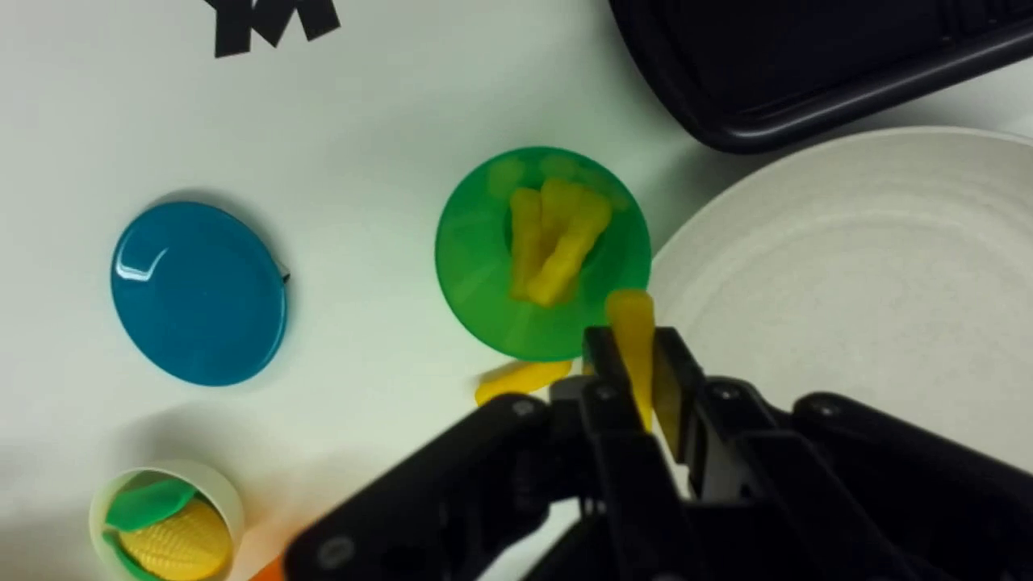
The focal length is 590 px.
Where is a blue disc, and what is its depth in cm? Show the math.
Location: (198, 295)
Edge pixels: (130, 224), (267, 362)
Span in pixels = sqrt((267 - 130)**2 + (362 - 224)**2) = 194 px
Physical span ~ 10.0 cm
Distance = focal length * physical span / span in pixels = 590 * 10.0 / 194 = 30.4 cm
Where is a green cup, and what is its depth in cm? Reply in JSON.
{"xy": [529, 332], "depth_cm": 24.0}
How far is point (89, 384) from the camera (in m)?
0.342
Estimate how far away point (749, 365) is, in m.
0.289
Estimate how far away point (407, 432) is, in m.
0.324
